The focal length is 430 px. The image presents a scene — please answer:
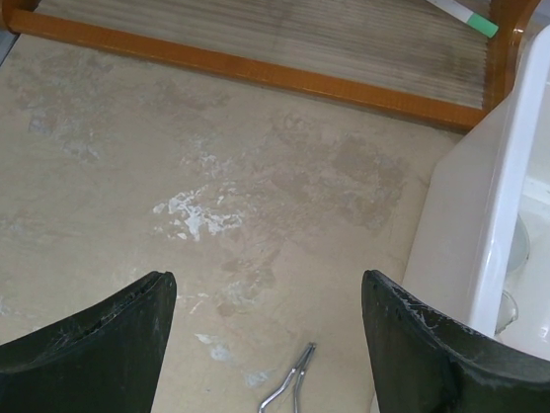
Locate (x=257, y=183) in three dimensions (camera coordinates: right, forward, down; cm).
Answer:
(-1.6, 39.5, -2.1)

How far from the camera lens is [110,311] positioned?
0.334ft

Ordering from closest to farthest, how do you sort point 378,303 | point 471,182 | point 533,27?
point 378,303 → point 471,182 → point 533,27

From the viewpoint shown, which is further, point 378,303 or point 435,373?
point 378,303

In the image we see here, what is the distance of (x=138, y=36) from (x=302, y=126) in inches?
7.01

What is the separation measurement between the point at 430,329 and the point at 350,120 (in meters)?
0.35

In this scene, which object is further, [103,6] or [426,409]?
[103,6]

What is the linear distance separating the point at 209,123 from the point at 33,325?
229 millimetres

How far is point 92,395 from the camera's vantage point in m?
0.09

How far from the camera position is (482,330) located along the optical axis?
20.2 cm

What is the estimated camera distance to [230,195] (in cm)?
39.1

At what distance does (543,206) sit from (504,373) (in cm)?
42.1

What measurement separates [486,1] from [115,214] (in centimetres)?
43.9

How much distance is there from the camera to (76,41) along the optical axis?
406 mm

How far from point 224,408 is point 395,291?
0.933 feet

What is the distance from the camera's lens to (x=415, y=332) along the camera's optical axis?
8.9 cm

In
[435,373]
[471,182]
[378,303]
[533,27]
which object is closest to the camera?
[435,373]

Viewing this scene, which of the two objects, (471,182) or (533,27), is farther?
(533,27)

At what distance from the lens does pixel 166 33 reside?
0.42 meters

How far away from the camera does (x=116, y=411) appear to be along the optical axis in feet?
0.32

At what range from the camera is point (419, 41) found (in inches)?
17.43

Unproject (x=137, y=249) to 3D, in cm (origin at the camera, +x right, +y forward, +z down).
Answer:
(-11.9, 37.3, 3.7)

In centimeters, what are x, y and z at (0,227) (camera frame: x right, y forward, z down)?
(-23.5, 36.8, 1.8)
